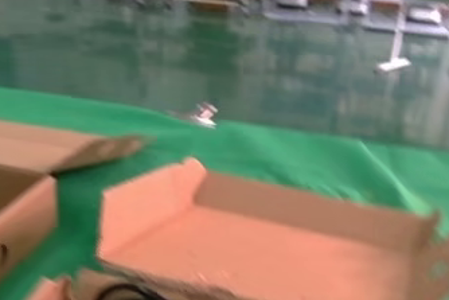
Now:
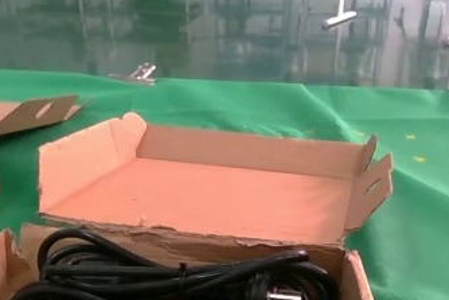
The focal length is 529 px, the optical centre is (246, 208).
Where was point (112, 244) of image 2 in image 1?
out of view
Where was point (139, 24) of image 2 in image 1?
[193, 52]
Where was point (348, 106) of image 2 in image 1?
[408, 171]
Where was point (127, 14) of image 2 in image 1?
[182, 41]
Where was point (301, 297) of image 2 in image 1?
out of view
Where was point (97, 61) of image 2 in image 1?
[148, 82]
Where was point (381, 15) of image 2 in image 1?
[433, 65]
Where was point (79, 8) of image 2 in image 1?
[138, 32]
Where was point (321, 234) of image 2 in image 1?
out of view
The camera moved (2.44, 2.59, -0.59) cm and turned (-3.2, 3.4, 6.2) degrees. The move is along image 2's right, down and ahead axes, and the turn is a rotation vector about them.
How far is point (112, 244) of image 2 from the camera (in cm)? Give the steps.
Same point in image 1: out of view, so can't triangulate
Depth ~ 36.2 cm
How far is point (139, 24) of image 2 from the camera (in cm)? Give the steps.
Same point in image 1: (193, 52)
Lens distortion: small
Without the rotation = (193, 52) rotated by (3.2, -3.4, -6.2) degrees = (141, 26)
Shift in x = 141 - 139 = 2 px, too small to triangulate
Depth ~ 374.8 cm
